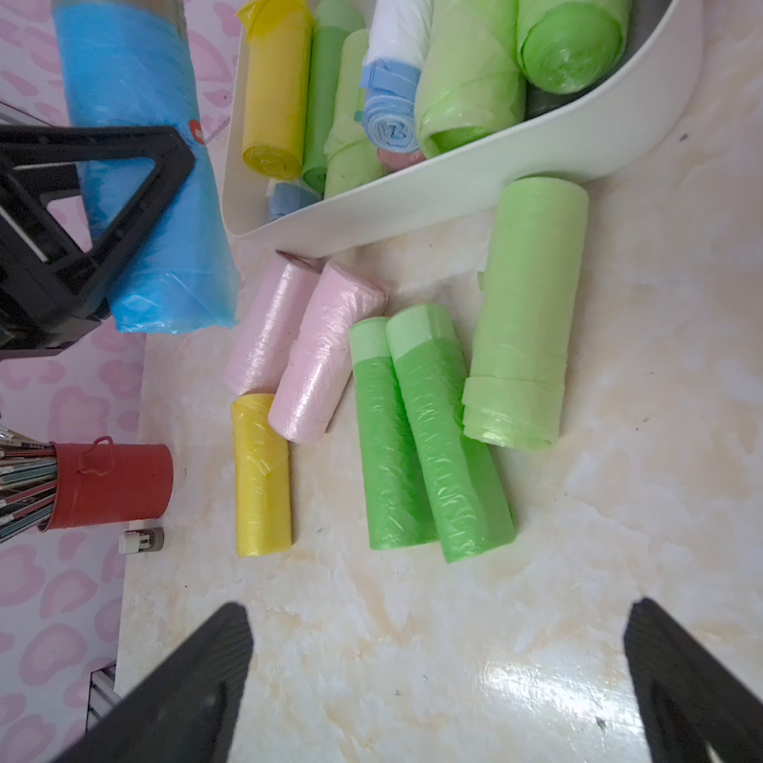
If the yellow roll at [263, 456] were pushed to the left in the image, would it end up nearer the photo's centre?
no
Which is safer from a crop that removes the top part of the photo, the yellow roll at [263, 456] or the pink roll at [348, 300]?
the yellow roll
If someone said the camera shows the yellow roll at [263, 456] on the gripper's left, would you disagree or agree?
agree
